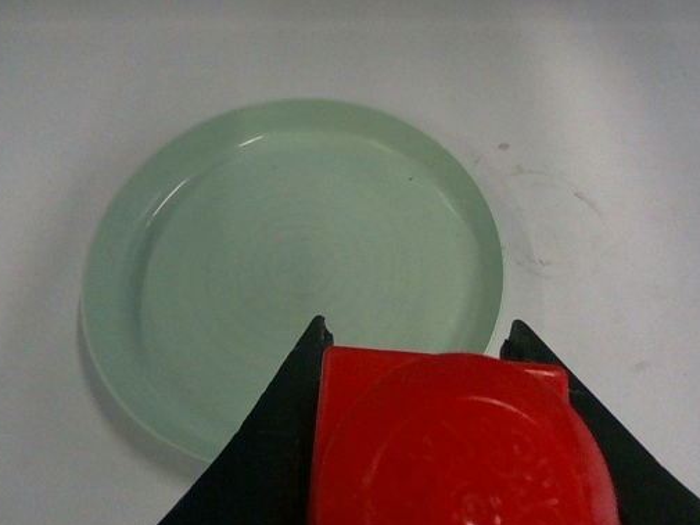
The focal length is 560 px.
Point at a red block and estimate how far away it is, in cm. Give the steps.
Pixel: (453, 448)
Edge pixels: (327, 442), (595, 442)
Size in the image = 595 − 327 = 268 px
Physical size ≈ 3.0 cm
Distance from the camera = focal length × physical size ÷ size in the image = 560 × 3.0 ÷ 268 = 6.3 cm
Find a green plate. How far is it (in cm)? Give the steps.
Pixel: (287, 255)
Edge pixels: (85, 340), (475, 183)
Size in the image = √((475 − 85)² + (340 − 183)²) = 420 px
Physical size ≈ 18.4 cm
Distance from the camera = focal length × physical size ÷ size in the image = 560 × 18.4 ÷ 420 = 24.5 cm
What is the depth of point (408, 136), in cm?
29.3
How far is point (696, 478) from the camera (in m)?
0.214
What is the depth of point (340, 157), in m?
0.298
